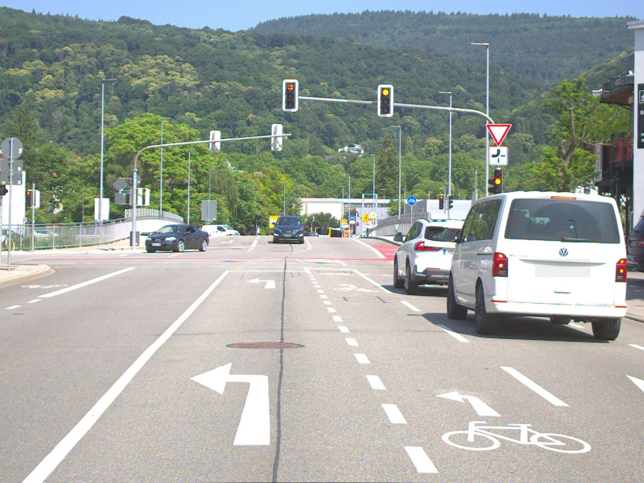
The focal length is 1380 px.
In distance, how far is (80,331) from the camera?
17643 millimetres

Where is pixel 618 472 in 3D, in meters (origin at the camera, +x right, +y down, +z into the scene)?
(1.83, 1.42, 8.55)

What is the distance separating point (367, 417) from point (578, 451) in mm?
1798

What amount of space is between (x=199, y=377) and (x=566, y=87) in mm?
40684

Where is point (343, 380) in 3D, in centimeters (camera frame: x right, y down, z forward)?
(19, 125, 1254)

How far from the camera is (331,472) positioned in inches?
323

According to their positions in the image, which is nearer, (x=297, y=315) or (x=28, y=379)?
(x=28, y=379)

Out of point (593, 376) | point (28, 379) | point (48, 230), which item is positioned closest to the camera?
point (28, 379)

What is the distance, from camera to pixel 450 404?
11.3 metres

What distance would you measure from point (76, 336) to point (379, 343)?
374 centimetres

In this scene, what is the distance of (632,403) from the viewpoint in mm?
11928

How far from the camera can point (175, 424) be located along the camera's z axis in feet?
32.7

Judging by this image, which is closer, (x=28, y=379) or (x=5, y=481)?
(x=5, y=481)

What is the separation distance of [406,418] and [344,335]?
22.8 ft

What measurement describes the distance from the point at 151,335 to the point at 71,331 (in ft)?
4.17

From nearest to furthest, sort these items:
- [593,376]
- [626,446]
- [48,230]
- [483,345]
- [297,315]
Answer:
[626,446]
[593,376]
[483,345]
[297,315]
[48,230]

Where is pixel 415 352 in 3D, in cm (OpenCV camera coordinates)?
(105, 124, 1549)

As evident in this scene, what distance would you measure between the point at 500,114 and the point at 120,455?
37634 millimetres

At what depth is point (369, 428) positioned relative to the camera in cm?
993

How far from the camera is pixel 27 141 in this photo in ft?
120

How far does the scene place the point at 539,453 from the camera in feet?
29.6

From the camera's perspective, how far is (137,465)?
332 inches

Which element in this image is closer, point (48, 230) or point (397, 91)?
point (397, 91)
